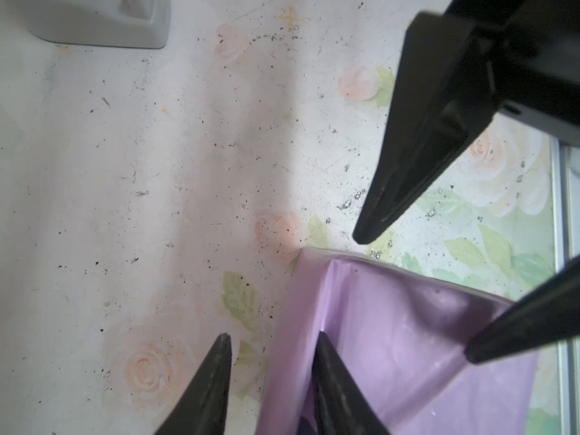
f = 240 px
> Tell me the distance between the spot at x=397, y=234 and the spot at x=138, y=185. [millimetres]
241
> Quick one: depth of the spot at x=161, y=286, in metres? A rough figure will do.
0.20
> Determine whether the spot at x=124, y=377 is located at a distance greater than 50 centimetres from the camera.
Nope.
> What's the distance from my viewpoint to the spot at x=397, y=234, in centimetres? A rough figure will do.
24
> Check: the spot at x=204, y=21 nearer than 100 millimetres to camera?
Nope.
